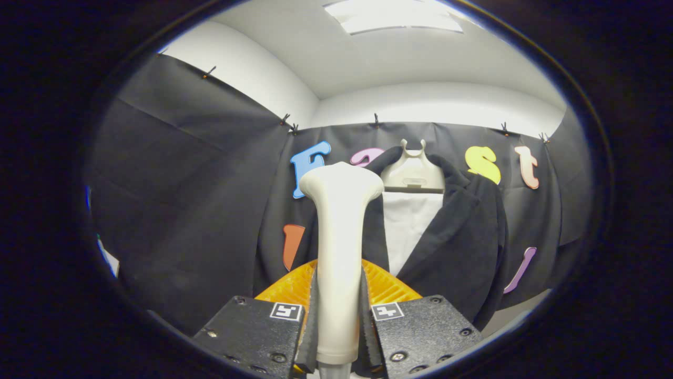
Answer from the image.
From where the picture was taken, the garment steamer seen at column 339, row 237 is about 12.3 centimeters away.
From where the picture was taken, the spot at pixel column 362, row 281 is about 10.0 centimeters away.
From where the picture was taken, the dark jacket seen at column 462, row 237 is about 22.3 centimeters away.
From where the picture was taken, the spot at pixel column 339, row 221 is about 12.9 centimeters away.
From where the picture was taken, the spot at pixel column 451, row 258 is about 21.3 centimeters away.
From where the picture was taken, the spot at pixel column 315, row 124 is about 174.3 centimeters away.
